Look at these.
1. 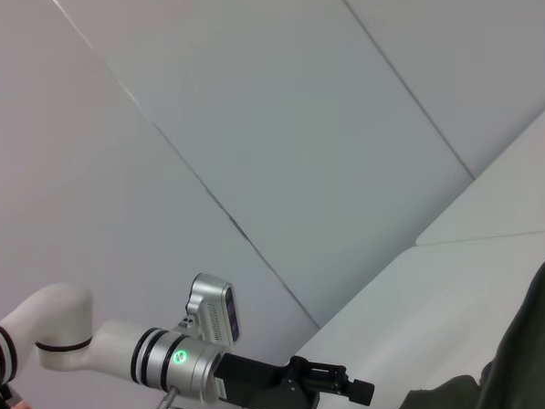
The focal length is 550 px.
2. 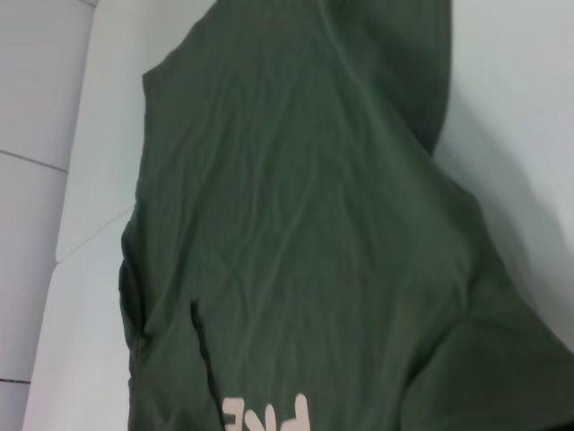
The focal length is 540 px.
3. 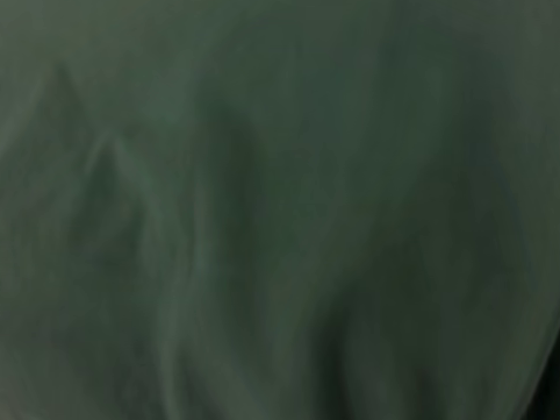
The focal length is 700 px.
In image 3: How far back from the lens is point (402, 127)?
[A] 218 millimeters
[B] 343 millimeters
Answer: [A] 218 millimeters
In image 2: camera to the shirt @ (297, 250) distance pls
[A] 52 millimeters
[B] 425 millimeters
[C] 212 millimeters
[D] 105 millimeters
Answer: [B] 425 millimeters
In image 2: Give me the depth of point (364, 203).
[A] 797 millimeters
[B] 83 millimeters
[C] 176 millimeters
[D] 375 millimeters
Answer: [D] 375 millimeters
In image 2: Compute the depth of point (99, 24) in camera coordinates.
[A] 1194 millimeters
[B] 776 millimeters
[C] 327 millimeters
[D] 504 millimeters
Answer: [A] 1194 millimeters
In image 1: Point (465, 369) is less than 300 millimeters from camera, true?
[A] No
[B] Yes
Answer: [A] No
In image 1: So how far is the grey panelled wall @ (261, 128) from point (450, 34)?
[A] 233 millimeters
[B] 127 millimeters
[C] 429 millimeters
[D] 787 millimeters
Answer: [C] 429 millimeters
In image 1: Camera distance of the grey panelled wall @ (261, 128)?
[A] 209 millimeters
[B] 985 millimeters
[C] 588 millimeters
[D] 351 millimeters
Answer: [B] 985 millimeters
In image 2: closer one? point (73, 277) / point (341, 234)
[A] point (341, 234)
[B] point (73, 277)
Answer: [A] point (341, 234)
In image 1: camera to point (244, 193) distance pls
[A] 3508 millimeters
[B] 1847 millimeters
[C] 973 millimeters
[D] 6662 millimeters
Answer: [C] 973 millimeters
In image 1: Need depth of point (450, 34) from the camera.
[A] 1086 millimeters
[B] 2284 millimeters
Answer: [A] 1086 millimeters
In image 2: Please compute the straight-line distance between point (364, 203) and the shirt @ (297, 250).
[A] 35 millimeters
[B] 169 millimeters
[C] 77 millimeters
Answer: [C] 77 millimeters
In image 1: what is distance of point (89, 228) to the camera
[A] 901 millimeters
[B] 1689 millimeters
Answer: [A] 901 millimeters
